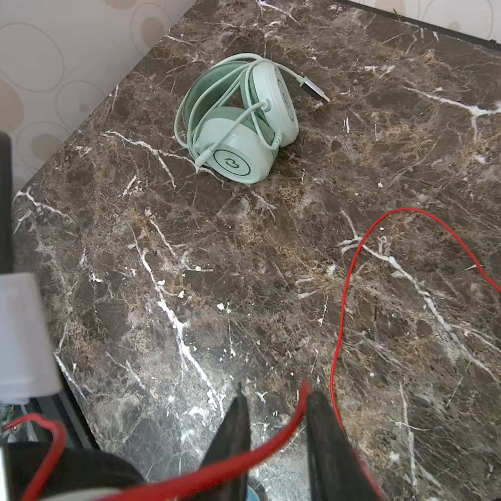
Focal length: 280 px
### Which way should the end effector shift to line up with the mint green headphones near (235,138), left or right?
left

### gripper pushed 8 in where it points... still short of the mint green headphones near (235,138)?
yep

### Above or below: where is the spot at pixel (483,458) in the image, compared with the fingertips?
below

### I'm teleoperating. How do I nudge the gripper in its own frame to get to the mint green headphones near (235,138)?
1.8 in left, then 1.8 in up, then 11.2 in forward

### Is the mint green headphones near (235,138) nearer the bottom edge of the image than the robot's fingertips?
nope

